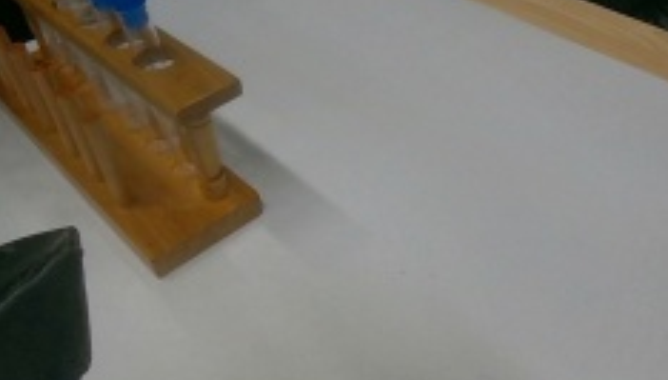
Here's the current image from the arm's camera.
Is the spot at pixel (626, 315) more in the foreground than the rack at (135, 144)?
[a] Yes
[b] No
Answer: a
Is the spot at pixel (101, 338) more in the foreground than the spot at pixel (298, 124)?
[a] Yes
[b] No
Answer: a
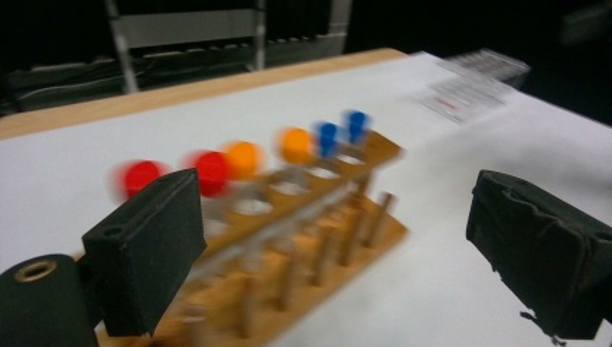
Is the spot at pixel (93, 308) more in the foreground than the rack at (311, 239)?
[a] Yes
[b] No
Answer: a
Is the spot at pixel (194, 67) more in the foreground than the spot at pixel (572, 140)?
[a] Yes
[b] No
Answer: b
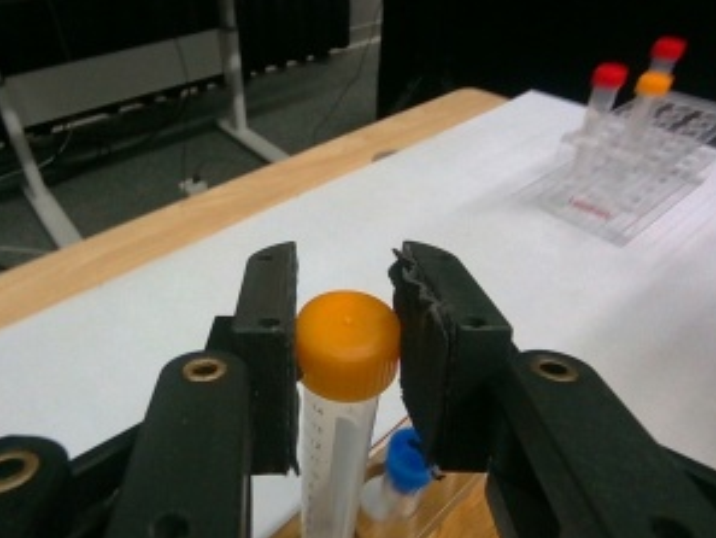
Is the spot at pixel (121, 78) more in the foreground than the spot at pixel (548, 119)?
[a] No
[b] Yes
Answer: a
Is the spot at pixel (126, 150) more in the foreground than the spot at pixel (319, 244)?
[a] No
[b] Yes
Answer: a
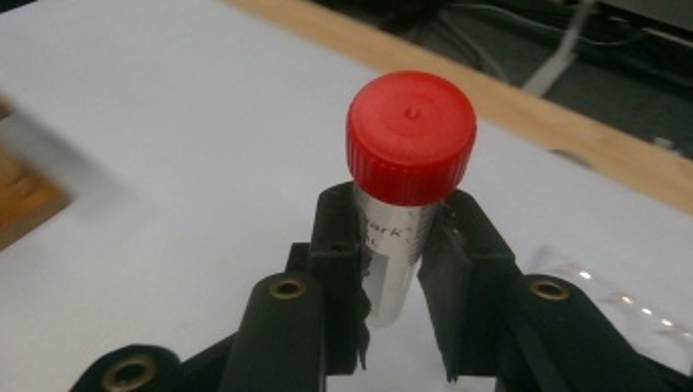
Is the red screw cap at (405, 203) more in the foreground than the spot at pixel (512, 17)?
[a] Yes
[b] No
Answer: a
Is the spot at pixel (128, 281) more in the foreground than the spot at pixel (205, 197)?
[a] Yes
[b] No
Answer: a
